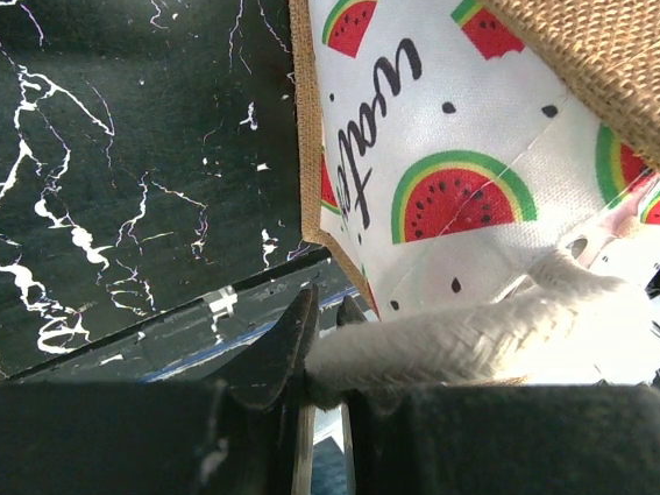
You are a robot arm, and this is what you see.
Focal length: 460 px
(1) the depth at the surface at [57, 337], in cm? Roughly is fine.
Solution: About 26 cm.
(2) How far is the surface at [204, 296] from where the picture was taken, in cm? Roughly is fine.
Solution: About 31 cm.
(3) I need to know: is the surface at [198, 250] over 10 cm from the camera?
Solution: Yes.
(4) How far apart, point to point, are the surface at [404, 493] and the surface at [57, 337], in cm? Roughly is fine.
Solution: About 29 cm.
